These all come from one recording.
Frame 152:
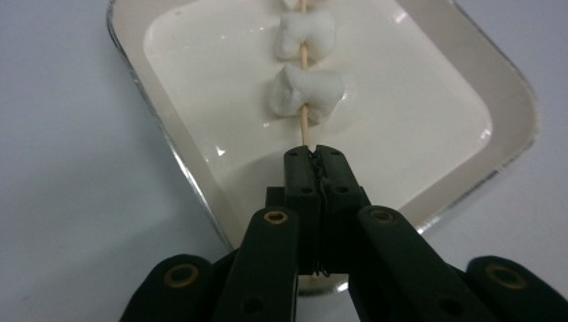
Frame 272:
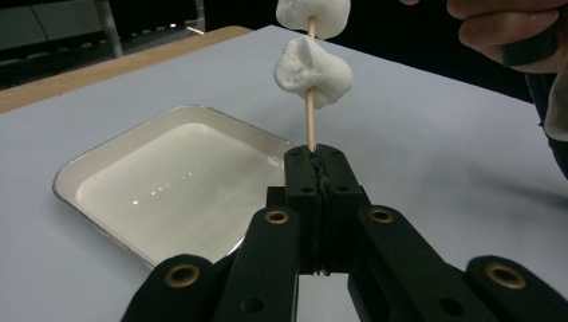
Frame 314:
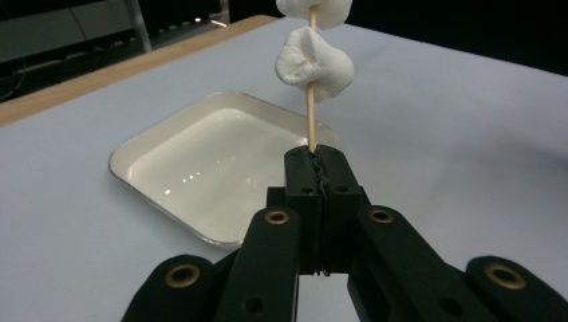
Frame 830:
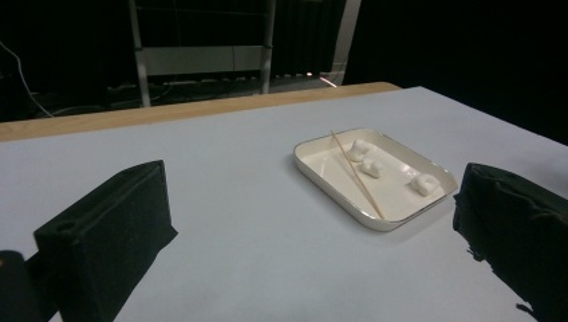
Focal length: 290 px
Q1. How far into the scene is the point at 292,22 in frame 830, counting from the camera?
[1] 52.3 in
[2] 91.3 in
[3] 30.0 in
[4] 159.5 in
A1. 2

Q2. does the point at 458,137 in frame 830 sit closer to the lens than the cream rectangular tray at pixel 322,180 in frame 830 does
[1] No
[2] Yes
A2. 1

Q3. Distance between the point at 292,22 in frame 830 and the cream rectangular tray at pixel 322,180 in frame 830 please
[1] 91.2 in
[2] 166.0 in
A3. 1

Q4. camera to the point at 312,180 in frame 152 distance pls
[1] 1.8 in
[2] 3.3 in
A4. 2

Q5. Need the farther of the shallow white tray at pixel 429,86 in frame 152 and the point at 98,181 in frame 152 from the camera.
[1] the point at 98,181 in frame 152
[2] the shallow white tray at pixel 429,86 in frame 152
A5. 2

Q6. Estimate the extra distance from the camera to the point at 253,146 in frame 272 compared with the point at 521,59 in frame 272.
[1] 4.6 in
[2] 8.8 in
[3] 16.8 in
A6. 1

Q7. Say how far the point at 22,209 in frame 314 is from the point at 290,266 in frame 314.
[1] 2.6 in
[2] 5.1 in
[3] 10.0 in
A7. 3

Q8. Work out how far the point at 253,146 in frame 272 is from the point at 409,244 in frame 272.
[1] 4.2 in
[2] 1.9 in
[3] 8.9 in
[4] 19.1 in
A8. 3

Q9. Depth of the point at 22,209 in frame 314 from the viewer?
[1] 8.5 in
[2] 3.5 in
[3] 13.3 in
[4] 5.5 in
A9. 1

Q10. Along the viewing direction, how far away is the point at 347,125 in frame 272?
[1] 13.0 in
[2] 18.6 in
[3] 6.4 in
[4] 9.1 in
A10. 1

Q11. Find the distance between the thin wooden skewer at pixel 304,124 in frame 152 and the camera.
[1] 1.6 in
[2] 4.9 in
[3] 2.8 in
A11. 2

